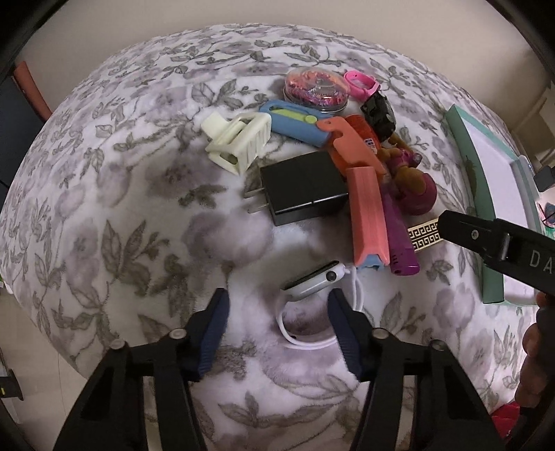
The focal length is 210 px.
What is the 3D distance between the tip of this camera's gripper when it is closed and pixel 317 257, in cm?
4.0

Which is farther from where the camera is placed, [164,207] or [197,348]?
[164,207]

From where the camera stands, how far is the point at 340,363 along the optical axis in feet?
0.412

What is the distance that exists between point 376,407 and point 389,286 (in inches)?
4.63

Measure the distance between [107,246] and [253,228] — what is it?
134mm

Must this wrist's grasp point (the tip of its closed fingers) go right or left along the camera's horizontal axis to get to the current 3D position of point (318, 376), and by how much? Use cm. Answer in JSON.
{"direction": "right", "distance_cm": 2.9}

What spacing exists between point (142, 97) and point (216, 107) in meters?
0.133

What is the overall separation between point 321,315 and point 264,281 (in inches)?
1.79

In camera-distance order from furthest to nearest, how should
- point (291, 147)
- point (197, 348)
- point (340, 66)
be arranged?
point (340, 66) > point (291, 147) > point (197, 348)

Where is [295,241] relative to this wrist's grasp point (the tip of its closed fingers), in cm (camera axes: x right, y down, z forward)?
(1.3, -3.3, 2.1)

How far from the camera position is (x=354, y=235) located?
0.399 ft

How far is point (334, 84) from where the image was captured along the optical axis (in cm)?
17.6

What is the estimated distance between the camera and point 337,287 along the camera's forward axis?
142mm

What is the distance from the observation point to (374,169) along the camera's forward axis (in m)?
0.133

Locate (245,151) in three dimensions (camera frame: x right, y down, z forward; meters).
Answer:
(-0.023, -0.064, 0.147)

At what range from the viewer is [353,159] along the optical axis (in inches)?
5.81

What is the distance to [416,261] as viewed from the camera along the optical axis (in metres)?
0.114

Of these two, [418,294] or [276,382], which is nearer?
[276,382]

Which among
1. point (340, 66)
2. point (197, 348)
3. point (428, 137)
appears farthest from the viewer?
point (340, 66)

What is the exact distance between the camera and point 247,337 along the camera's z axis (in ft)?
0.427

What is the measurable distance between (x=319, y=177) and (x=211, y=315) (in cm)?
10.7

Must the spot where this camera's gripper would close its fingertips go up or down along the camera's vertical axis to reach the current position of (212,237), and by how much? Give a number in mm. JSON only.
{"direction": "up", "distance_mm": 36}

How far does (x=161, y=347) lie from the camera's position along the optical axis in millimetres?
64

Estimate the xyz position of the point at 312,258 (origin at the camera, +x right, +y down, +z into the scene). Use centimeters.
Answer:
(2.5, 1.4, 14.8)

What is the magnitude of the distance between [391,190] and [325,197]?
0.069 meters

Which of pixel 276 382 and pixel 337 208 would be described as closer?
pixel 276 382

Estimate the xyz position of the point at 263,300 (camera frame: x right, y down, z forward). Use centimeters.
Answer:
(-0.9, 4.1, 13.8)
